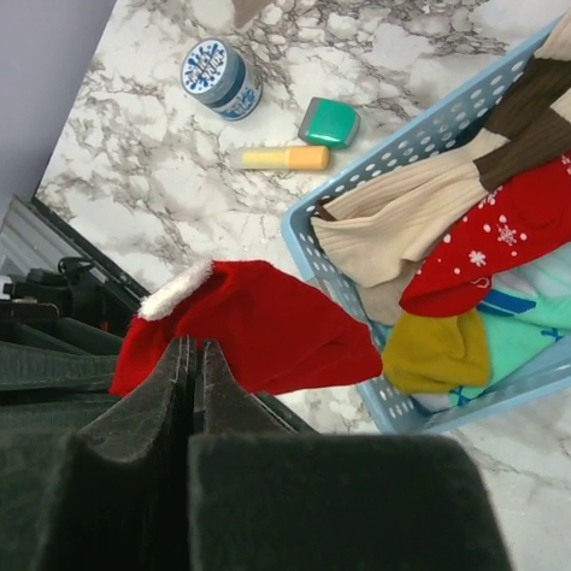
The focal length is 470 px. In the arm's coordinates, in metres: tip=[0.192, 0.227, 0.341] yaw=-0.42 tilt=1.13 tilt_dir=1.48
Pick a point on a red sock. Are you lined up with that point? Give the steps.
Red sock: pixel (546, 206)
Going straight down, the gripper lands at: (252, 348)
Error right in the picture ≈ 0.101 m
Error up in the picture ≈ 0.097 m
Picture right, in the arm's axes = (cos(yaw), sin(yaw)) = (cos(-0.42), sin(-0.42)) = (0.913, -0.408)
Picture up, in the arm's axes = (-sin(yaw), cos(yaw)) = (0.408, 0.913)
Move = error right · picture right + error up · picture up = 0.101 · (0.913, -0.408) + 0.097 · (0.408, 0.913) = (0.132, 0.047) m
Target = tip + move = (0.192, 0.227) + (0.132, 0.047) = (0.324, 0.274) m
Distance to move = √(0.132² + 0.047²) = 0.140 m
Lined up (within 0.02 m)? 0.140 ≥ 0.02, so no
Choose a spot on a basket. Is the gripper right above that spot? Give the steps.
Basket: pixel (452, 119)
Going straight down, the gripper lands at: (252, 348)
Error right in the picture ≈ 0.049 m
Error up in the picture ≈ 0.179 m
Picture right, in the arm's axes = (cos(yaw), sin(yaw)) = (cos(-0.42), sin(-0.42)) = (0.913, -0.408)
Picture up, in the arm's axes = (-sin(yaw), cos(yaw)) = (0.408, 0.913)
Move = error right · picture right + error up · picture up = 0.049 · (0.913, -0.408) + 0.179 · (0.408, 0.913) = (0.118, 0.143) m
Target = tip + move = (0.192, 0.227) + (0.118, 0.143) = (0.310, 0.370) m
Distance to move = √(0.118² + 0.143²) = 0.185 m
Lined up (within 0.02 m)? 0.185 ≥ 0.02, so no
